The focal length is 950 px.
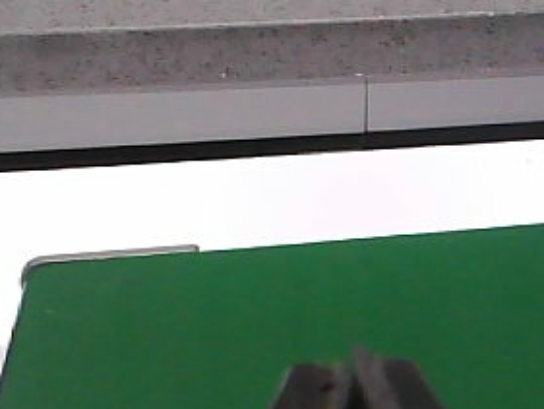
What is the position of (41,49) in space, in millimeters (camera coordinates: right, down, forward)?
(-137, -92, 581)

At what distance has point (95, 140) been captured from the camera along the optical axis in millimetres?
630

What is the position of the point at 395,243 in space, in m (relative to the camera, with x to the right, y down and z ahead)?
(0.058, 0.018, 0.438)

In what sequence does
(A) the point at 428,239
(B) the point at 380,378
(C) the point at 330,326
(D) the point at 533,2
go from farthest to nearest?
(D) the point at 533,2
(A) the point at 428,239
(C) the point at 330,326
(B) the point at 380,378

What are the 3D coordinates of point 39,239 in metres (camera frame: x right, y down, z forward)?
(-0.135, 0.020, 0.570)

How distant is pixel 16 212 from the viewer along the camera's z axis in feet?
1.943

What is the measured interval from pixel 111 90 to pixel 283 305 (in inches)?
9.74

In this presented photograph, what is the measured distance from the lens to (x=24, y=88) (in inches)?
23.65

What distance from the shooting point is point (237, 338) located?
39.5 centimetres

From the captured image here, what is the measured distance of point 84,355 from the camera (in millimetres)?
392

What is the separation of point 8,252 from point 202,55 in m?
0.163

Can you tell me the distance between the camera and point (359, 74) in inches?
23.56

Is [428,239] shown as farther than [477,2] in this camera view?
No

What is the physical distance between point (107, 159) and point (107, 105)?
0.135ft

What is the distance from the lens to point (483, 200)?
1.897 feet

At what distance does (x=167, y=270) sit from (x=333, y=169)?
20.8 cm

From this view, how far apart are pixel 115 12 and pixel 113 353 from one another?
10.56 inches

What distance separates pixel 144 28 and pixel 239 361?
0.260m

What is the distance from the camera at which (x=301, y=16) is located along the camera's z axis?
576mm

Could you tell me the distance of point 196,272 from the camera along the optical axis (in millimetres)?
430

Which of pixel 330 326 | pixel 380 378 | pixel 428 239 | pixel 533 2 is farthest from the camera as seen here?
pixel 533 2
